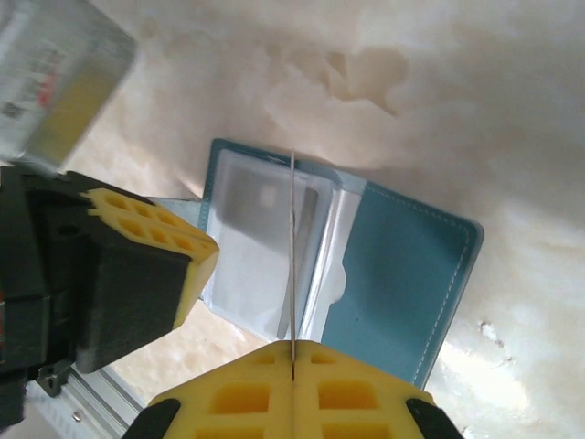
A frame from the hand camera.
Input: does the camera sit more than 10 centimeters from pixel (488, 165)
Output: Yes.
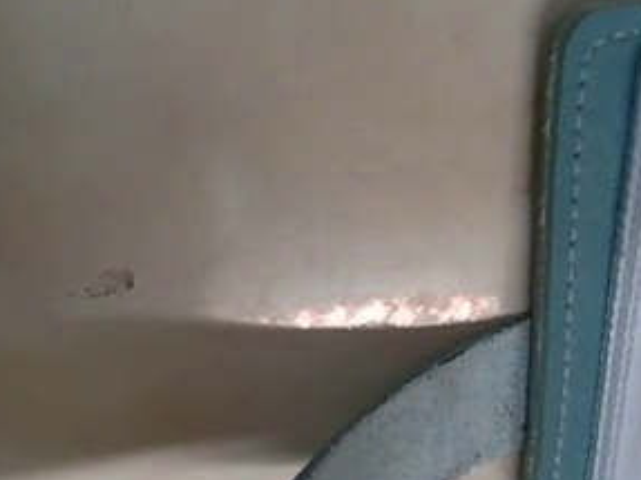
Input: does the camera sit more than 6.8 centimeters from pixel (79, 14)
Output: Yes.
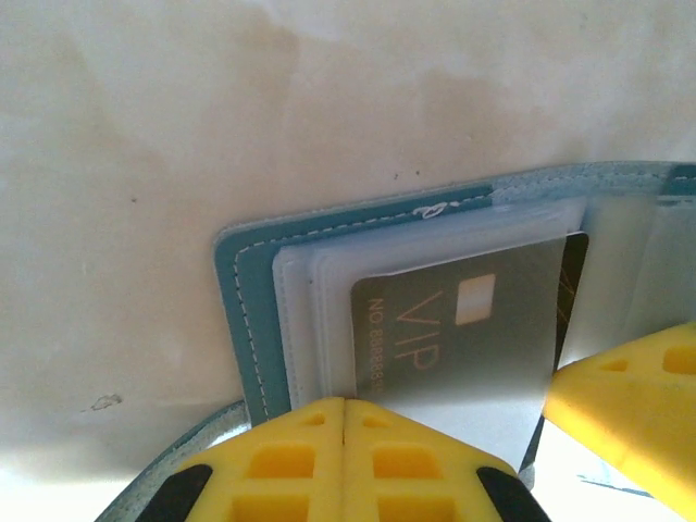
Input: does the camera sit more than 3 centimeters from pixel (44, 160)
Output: Yes.
